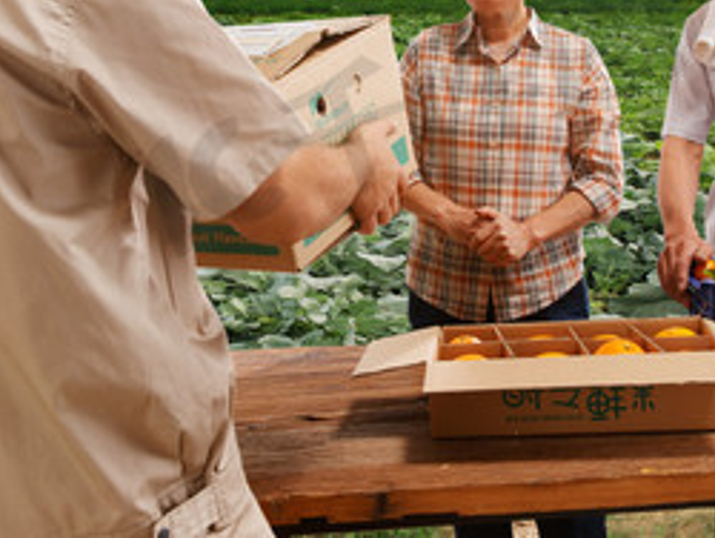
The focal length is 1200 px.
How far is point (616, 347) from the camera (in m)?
2.225
